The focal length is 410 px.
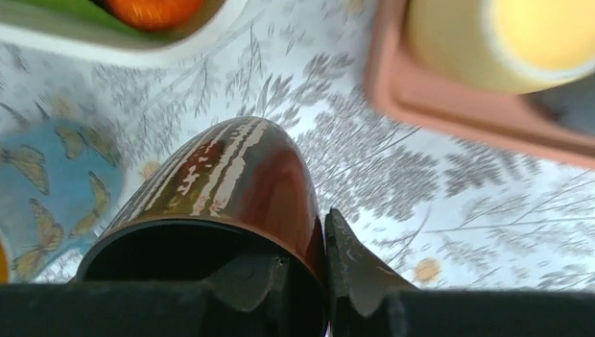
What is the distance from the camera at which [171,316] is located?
0.034 m

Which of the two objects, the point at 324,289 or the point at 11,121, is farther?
the point at 11,121

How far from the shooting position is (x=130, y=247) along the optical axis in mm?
118

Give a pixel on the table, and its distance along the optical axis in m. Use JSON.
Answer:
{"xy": [445, 208], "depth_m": 0.300}

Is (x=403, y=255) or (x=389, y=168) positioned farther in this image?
(x=403, y=255)

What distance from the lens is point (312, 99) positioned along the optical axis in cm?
28.3

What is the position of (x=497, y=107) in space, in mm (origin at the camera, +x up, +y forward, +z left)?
(39, 257, -128)

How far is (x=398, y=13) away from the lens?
0.737 feet

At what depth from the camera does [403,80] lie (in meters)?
0.259

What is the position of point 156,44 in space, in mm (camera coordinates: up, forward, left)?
(63, 210, 71)

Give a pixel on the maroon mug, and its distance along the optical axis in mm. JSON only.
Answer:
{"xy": [226, 198], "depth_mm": 102}

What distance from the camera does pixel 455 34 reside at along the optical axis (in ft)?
0.545

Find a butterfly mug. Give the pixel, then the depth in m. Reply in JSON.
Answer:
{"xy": [3, 208], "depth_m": 0.208}

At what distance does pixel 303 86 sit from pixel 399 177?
0.094 metres

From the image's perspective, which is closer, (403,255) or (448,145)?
(448,145)

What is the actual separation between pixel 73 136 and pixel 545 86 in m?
0.277

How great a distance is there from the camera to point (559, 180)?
285 mm

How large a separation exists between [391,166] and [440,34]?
0.418 ft

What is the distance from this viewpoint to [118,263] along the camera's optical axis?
0.382 feet

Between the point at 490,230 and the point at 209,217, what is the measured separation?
26.7 centimetres
